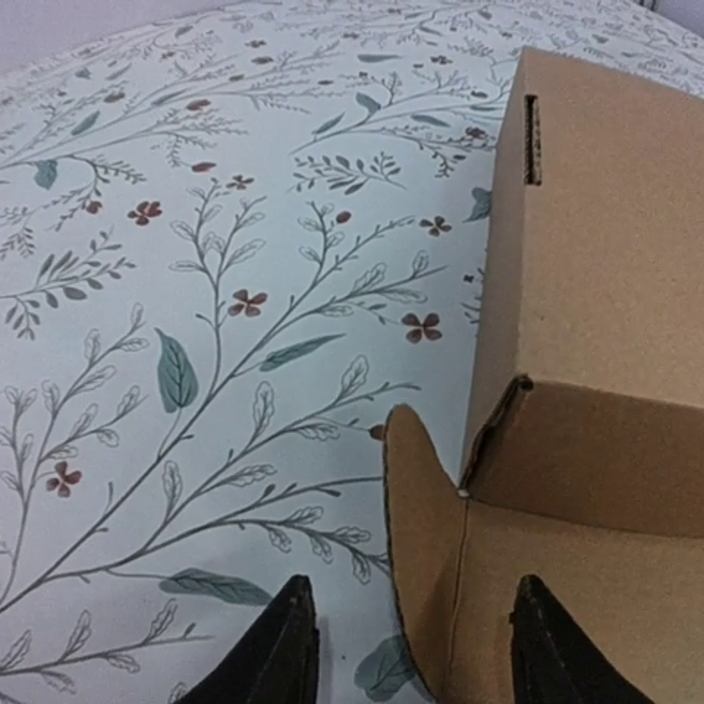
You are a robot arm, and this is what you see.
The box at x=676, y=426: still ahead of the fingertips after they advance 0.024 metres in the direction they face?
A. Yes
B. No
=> B.
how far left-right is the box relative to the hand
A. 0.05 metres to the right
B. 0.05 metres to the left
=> A.
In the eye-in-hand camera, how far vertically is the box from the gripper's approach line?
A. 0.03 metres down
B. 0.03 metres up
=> B.
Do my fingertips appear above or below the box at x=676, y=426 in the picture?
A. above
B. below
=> B.
